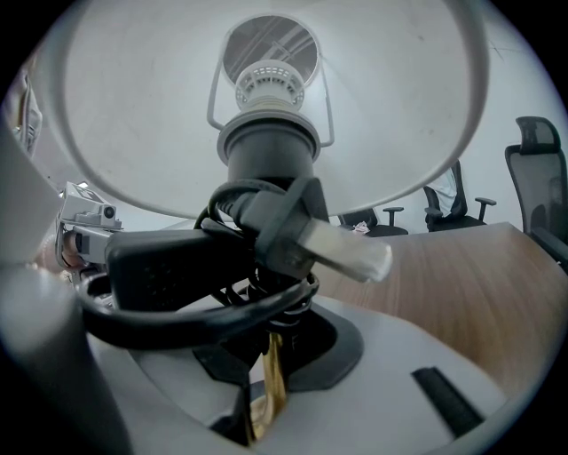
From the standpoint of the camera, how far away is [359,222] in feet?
4.513

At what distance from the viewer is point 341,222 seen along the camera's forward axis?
4.591 feet

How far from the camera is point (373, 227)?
136.5 cm

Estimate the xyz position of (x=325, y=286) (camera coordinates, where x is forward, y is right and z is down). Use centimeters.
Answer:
(32.0, 10.9, 15.6)

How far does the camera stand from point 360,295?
0.247m

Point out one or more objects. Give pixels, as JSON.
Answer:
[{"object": "coiled black cord", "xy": [177, 311]}]

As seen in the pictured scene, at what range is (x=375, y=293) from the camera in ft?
0.765

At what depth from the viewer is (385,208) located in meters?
1.204

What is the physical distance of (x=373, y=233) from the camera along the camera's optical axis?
1.219 metres

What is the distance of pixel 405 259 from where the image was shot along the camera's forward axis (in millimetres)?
285

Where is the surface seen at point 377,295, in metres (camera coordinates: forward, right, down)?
(0.227, 0.196, 0.144)
